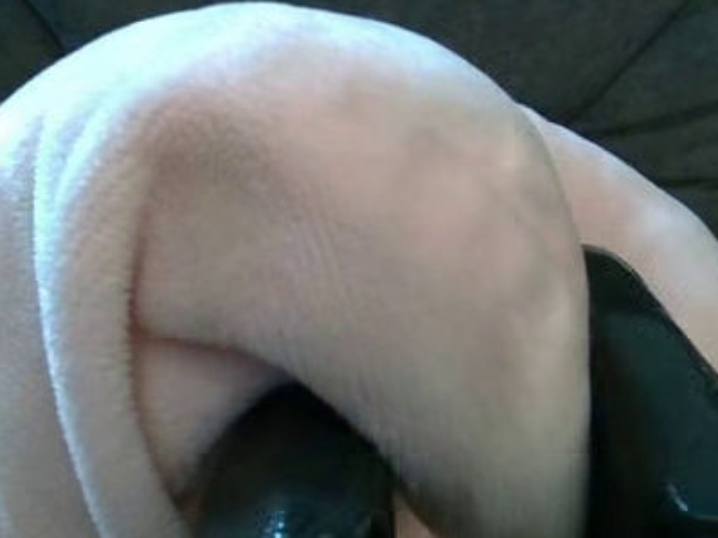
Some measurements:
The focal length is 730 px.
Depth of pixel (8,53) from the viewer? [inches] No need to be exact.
~20 in.
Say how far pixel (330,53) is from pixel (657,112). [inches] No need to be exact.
~18 in.
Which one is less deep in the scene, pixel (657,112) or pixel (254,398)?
Pixel (254,398).
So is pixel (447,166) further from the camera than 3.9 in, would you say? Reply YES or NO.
NO.
